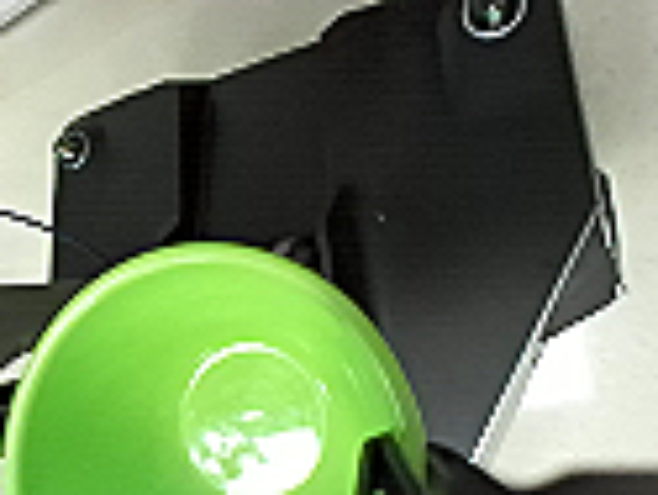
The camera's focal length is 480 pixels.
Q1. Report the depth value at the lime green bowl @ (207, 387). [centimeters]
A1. 17.8 cm

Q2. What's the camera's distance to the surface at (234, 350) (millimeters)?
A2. 174 mm

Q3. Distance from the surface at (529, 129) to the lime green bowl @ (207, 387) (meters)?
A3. 0.349 m

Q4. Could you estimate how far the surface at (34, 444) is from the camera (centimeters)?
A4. 14.8 cm

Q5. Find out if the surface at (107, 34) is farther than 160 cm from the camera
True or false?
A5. false

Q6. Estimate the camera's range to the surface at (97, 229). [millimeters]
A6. 609 mm

